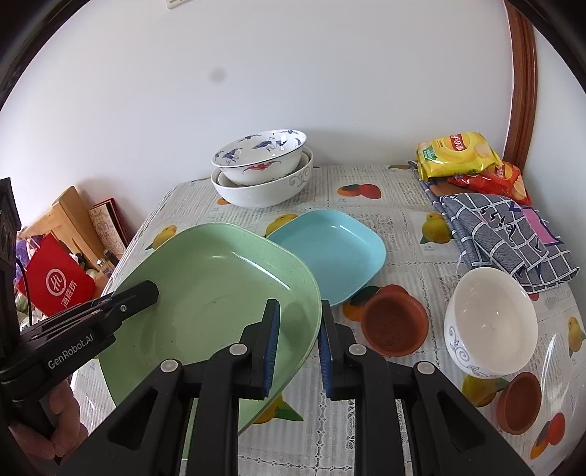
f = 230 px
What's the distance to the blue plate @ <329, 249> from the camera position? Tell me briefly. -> About 31.0 cm.
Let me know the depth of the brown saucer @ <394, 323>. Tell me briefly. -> Close to 21.4 cm.
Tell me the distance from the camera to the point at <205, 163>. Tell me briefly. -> About 52.1 cm.
